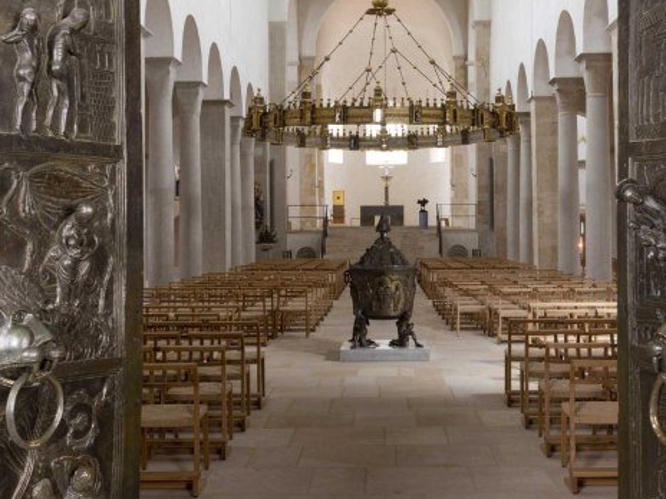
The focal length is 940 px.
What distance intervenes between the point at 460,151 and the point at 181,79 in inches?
822

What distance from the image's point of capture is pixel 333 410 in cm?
882

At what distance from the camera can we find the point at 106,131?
3.10m

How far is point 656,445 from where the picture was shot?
306 centimetres

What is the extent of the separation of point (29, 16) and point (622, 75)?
6.40ft

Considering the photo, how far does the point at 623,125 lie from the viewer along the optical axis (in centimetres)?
323

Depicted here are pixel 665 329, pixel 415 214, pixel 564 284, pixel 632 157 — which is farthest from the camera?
pixel 415 214

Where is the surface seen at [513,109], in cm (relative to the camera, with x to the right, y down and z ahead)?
(369, -286, 1919)

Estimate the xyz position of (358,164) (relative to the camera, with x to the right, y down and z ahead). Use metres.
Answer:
(1.29, -4.38, 48.23)

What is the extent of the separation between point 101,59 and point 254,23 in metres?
27.9

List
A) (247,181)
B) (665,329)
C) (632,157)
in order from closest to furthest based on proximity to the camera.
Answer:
(665,329)
(632,157)
(247,181)

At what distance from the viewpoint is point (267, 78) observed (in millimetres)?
33414

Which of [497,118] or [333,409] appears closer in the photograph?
[333,409]

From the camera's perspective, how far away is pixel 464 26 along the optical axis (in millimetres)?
38003

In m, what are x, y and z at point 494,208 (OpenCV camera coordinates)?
(5.83, -1.47, 33.77)

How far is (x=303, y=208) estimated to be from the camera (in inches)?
1612

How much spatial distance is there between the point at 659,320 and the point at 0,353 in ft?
6.60

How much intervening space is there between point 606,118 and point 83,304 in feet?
58.5

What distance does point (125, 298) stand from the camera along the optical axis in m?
3.15

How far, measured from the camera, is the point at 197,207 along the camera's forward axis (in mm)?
23038

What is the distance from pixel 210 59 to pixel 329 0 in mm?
15174

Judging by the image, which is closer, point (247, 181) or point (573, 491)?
point (573, 491)

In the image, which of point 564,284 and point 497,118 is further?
point 497,118
